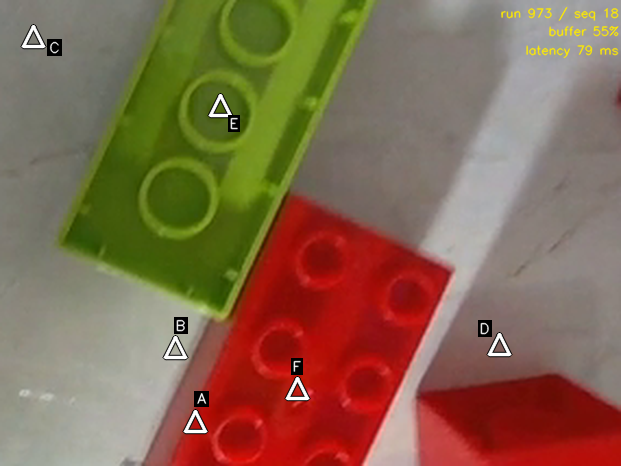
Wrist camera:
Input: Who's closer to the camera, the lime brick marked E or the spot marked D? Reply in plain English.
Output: The lime brick marked E is the nearer one.
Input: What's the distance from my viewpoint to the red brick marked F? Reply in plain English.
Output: I'd say 5.7 inches.
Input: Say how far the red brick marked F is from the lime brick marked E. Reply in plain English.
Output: They're about 1.9 inches apart.
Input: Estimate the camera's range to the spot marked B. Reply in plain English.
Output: Depth: 6.2 inches.
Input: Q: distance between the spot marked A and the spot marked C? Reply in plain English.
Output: About 2.8 inches, straight-line.
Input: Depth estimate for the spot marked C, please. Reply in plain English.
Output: Around 5.7 inches.
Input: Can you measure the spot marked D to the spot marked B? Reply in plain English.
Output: 2.5 inches or so.
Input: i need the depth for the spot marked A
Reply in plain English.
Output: It's 5.5 inches away.
